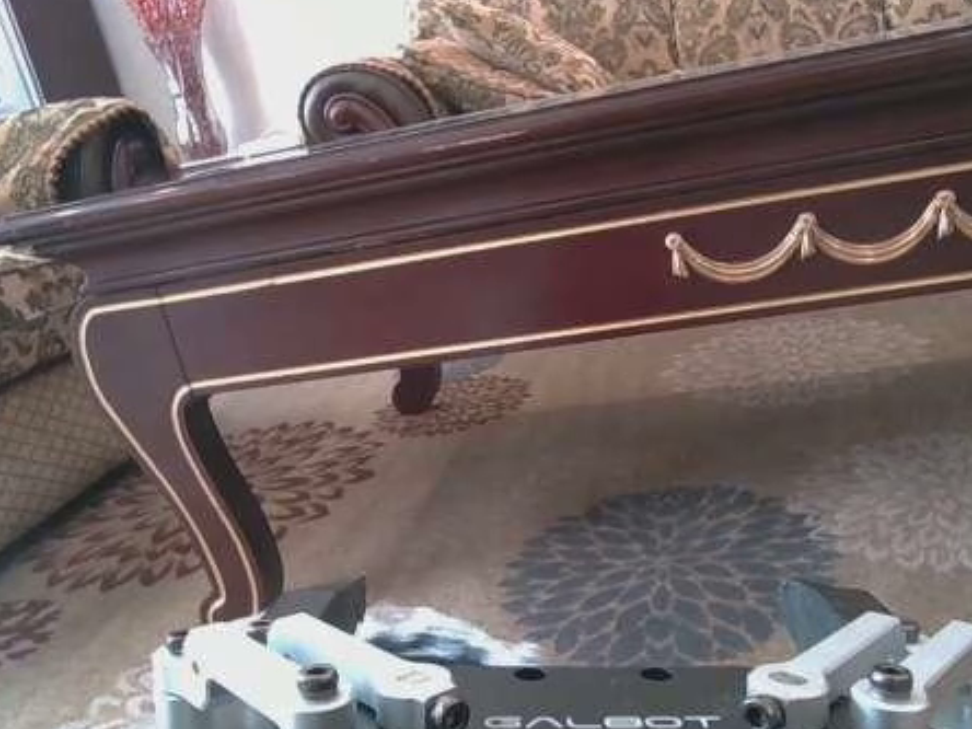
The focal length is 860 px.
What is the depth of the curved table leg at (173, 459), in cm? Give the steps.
Physical size: about 8.1 cm
Opposite edges: (148, 472), (219, 438)
Apparent size = sqrt((219 - 148)^2 + (472 - 438)^2) = 79 px
Distance = focal length * physical size / apparent size = 860 * 8.1 / 79 = 88.2 cm
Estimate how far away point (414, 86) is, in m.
1.97
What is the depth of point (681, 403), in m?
1.42
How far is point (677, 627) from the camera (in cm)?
86.8
